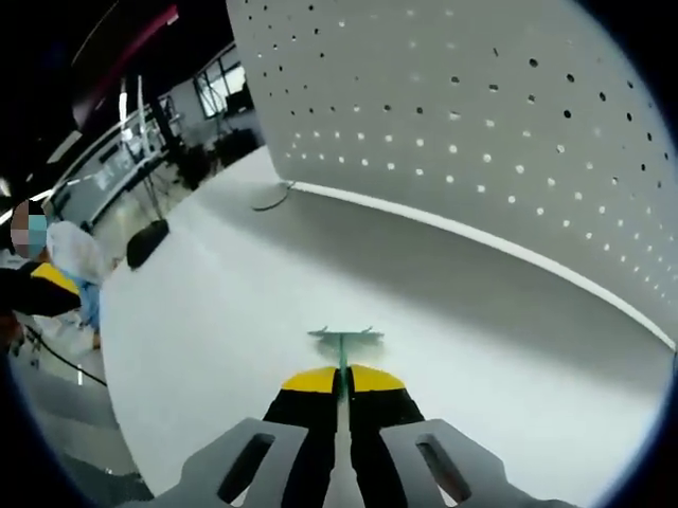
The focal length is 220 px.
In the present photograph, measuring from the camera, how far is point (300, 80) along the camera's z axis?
152 mm

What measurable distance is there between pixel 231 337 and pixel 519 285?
8.91 inches

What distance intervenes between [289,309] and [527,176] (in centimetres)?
19.7

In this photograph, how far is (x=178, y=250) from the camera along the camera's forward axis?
243 millimetres

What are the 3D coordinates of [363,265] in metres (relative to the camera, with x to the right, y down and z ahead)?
(0.016, 0.003, 0.175)

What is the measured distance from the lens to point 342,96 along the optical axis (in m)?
0.148

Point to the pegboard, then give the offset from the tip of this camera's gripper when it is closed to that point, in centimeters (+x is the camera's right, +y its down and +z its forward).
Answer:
[477,116], offset (7.6, -14.9, -2.4)

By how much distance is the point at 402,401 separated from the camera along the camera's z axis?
68 millimetres

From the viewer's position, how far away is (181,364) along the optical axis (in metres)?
0.136

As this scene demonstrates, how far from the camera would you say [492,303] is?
13.2cm

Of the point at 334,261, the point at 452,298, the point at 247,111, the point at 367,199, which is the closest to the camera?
the point at 452,298

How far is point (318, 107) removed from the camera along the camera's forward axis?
0.168 meters

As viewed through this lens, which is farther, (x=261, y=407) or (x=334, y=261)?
(x=334, y=261)

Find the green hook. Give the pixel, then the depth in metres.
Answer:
(343, 337), 0.136 metres

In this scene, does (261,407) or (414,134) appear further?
(414,134)

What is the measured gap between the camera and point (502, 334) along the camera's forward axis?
0.378 ft

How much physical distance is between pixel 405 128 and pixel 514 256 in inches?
5.46

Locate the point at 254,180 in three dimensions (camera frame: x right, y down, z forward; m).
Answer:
(-0.141, -0.131, 0.325)

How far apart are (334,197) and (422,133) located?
0.128 m
